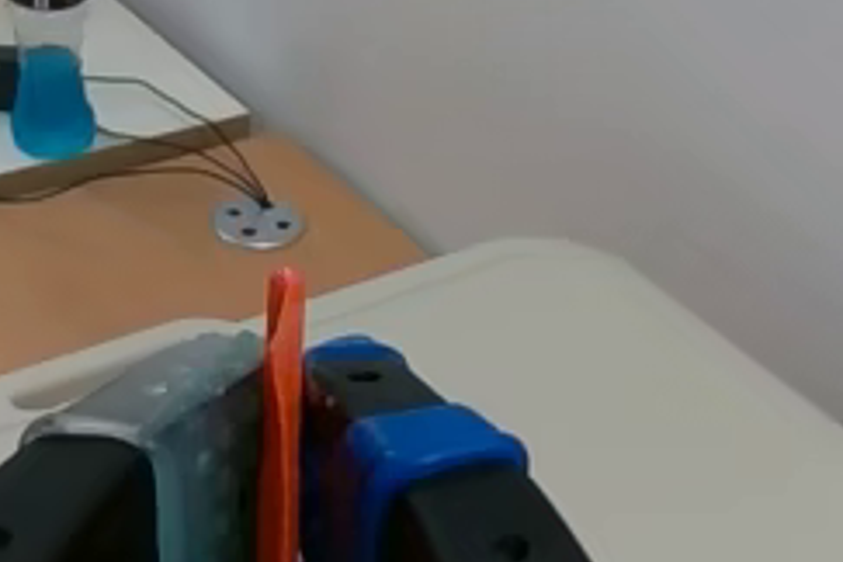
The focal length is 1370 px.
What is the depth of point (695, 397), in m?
0.649
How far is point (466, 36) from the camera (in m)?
0.965
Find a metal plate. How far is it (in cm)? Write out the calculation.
Location: (251, 227)
Edge pixels: (213, 223), (307, 223)
Size in pixels = 307 - 213 = 94 px
Physical size ≈ 7.5 cm
Distance from the camera = focal length · physical size / size in pixels = 1370 · 7.5 / 94 = 109.3 cm
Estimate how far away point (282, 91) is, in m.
1.187
